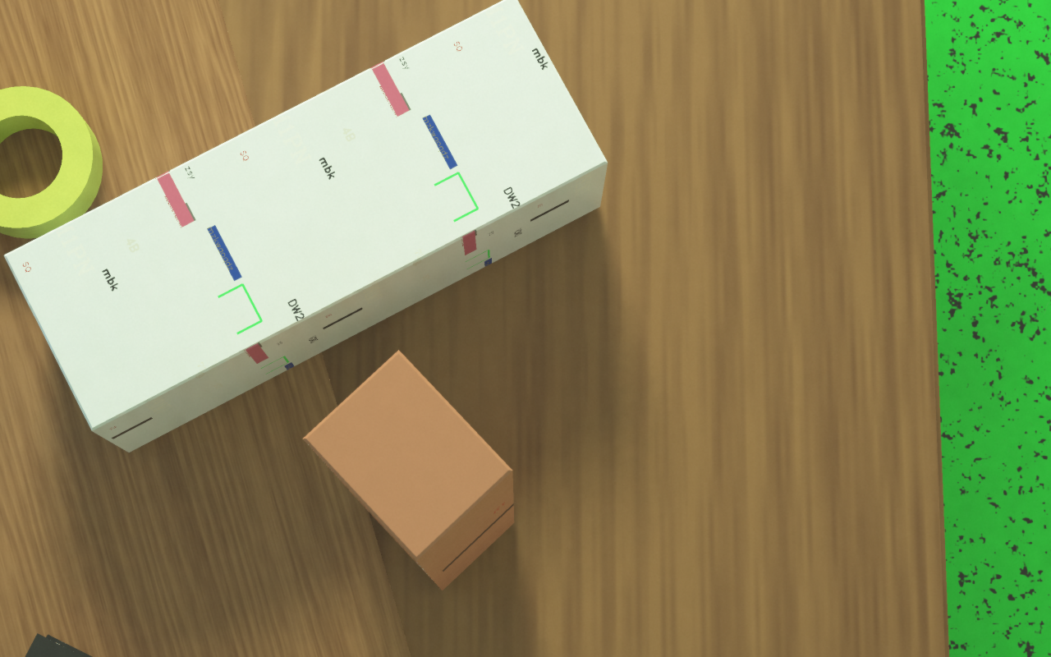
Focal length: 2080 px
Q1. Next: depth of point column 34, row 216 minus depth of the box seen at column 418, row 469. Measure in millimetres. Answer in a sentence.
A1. The offset in depth of point column 34, row 216 relative to the box seen at column 418, row 469 is 197 mm.

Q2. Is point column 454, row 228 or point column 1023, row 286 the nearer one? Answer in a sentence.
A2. Of the two, point column 454, row 228 and point column 1023, row 286, the one nearest the camera is point column 454, row 228.

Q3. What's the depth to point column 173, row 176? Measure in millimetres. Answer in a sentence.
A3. From the viewpoint of this photo, point column 173, row 176 is 728 mm away.

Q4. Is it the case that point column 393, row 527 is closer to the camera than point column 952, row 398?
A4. Yes

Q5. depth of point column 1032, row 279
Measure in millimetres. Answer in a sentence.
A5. The camera's distance to point column 1032, row 279 comes out to 1567 mm.

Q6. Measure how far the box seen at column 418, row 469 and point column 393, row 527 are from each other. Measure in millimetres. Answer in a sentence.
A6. As the crow flies, the box seen at column 418, row 469 to point column 393, row 527 is 18 mm.

